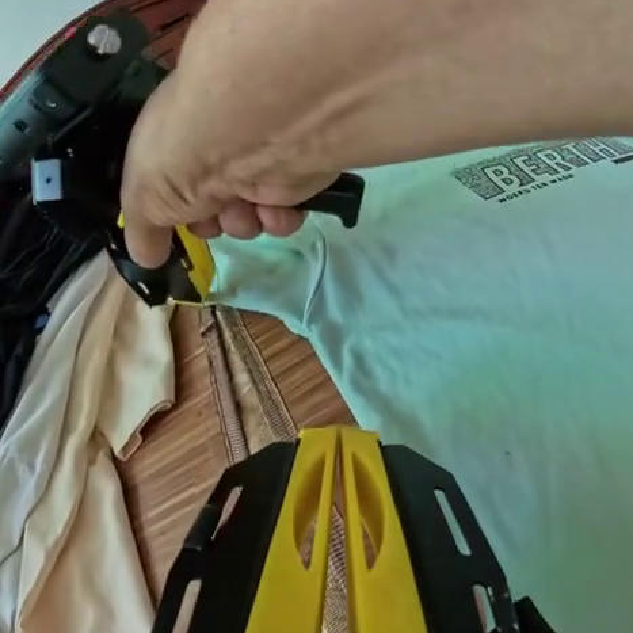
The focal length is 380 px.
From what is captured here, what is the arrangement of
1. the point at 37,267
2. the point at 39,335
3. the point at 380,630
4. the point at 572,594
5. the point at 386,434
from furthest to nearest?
the point at 37,267
the point at 39,335
the point at 386,434
the point at 572,594
the point at 380,630

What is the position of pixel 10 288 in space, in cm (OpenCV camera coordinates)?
(-40.8, -7.0, 43.7)

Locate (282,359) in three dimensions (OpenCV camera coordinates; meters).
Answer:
(-0.027, 0.033, 0.304)

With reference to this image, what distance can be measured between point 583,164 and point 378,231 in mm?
249

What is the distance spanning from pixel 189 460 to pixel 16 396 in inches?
8.27

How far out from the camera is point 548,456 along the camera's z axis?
0.18 m

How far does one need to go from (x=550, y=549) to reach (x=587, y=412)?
3.36 inches

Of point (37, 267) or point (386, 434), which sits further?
point (37, 267)

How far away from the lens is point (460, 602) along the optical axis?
0.06 meters

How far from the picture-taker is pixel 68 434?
0.31 meters

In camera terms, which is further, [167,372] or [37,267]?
[37,267]

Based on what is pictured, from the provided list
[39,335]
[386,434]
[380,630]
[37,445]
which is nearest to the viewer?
[380,630]

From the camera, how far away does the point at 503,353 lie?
23.5 centimetres

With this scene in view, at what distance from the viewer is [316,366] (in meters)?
0.28

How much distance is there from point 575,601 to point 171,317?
1.392 feet

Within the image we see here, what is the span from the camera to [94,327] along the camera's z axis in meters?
0.40

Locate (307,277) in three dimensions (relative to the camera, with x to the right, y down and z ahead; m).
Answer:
(-0.008, -0.035, 0.342)

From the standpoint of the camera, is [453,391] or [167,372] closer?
[453,391]

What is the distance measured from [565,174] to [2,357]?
0.61 metres

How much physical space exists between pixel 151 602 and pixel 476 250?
0.37 meters

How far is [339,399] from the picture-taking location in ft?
0.84

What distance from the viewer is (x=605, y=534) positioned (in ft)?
0.45

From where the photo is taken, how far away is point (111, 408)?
1.095 feet
